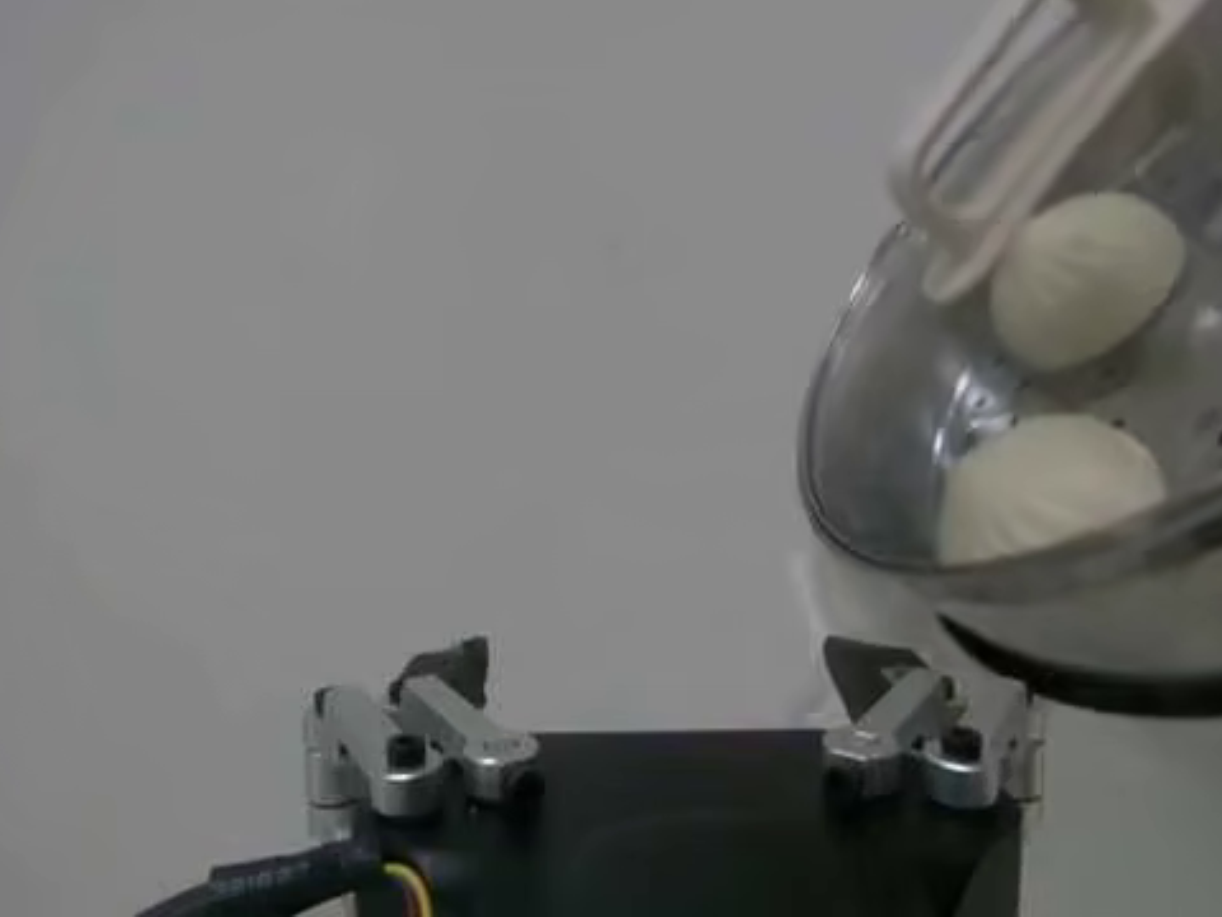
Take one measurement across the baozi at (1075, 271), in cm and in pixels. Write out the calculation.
Actual size: about 5.9 cm
Edge pixels: (1028, 224), (1134, 330)
Size in the image = sqrt((1134 - 1028)^2 + (330 - 224)^2) = 150 px
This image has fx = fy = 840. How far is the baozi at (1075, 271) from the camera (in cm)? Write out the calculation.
Depth = focal length * actual size / size in the image = 840 * 5.9 / 150 = 33.0 cm
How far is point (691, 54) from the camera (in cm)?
53.1
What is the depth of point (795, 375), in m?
0.584
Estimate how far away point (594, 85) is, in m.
0.532
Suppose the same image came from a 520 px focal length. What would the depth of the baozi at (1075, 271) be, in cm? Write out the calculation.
Depth = focal length * actual size / size in the image = 520 * 5.9 / 150 = 20.5 cm
